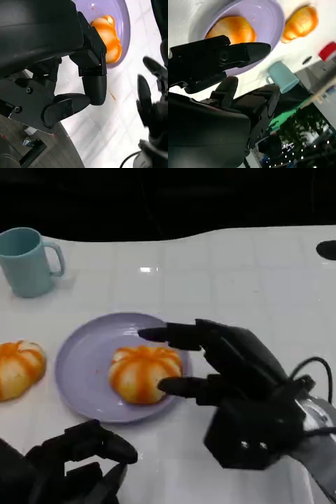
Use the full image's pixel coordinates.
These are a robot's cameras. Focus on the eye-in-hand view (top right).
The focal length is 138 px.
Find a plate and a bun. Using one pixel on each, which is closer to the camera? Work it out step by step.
Plate: pixel (270, 21), depth ≈ 28.9 cm
Bun: pixel (233, 33), depth ≈ 21.9 cm
Comparison: 21.9 < 28.9
Answer: bun
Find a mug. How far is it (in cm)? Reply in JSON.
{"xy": [283, 77], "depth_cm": 46.6}
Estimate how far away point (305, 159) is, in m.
4.934
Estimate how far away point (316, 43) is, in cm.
55.3
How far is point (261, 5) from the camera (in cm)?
23.8
